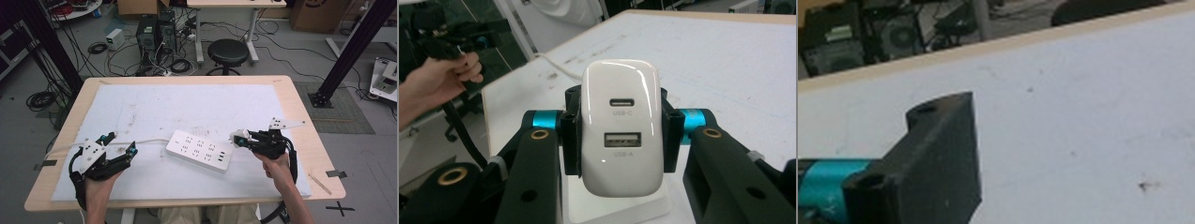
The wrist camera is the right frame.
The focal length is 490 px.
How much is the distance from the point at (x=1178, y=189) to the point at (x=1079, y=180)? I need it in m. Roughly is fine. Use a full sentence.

The actual distance between the point at (x=1178, y=189) and the point at (x=1079, y=180) is close to 0.06 metres.

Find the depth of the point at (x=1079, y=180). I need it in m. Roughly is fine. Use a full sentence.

In this image, the depth of the point at (x=1079, y=180) is roughly 0.30 metres.

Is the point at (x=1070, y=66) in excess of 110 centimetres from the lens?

no

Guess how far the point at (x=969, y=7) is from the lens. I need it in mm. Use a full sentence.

The point at (x=969, y=7) lies at roughly 2499 millimetres from the camera.

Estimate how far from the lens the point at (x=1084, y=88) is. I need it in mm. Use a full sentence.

From the viewpoint of this photo, the point at (x=1084, y=88) is 404 millimetres away.

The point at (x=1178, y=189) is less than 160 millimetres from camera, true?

no

